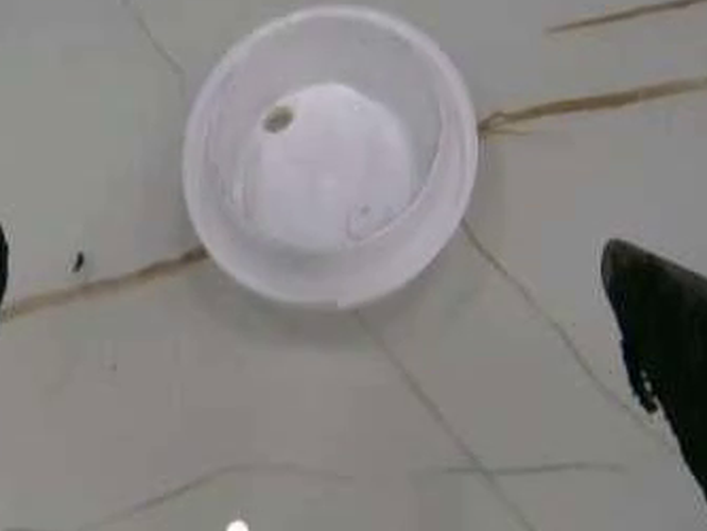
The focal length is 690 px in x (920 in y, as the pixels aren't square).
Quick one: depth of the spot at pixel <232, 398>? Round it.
0.20 m from the camera.

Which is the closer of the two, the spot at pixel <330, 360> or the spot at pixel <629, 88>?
The spot at pixel <330, 360>, it seems.

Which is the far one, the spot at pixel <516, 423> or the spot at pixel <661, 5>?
The spot at pixel <661, 5> is the more distant one.

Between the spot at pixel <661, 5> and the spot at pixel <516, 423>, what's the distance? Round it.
Approximately 0.13 m.

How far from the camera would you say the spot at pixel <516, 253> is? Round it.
0.22 m or so.

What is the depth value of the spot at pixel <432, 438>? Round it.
Its depth is about 0.19 m.

